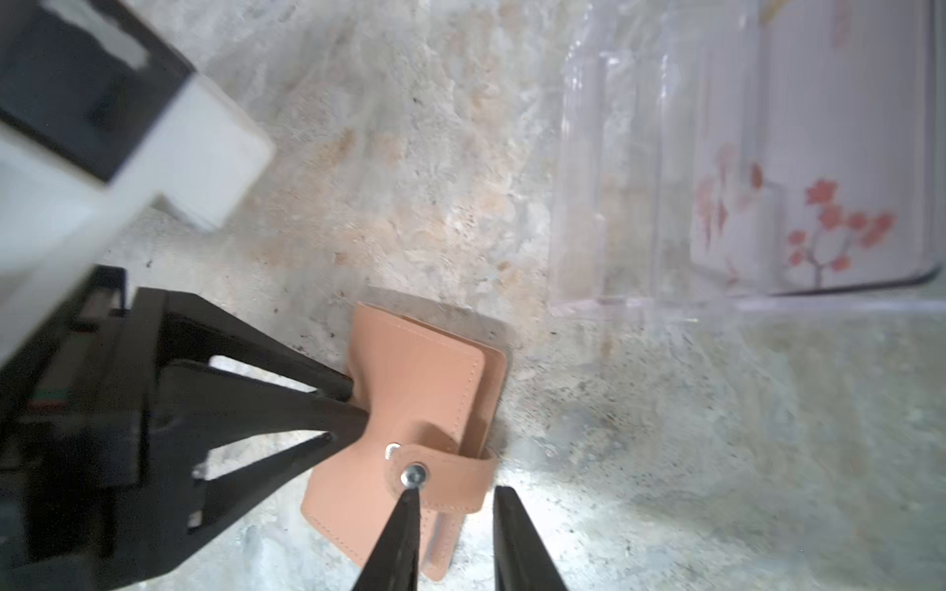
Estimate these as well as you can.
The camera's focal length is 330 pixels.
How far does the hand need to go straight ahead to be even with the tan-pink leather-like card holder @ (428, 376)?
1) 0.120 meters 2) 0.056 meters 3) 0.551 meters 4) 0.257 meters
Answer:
2) 0.056 meters
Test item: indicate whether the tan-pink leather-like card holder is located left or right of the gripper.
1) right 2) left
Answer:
2) left
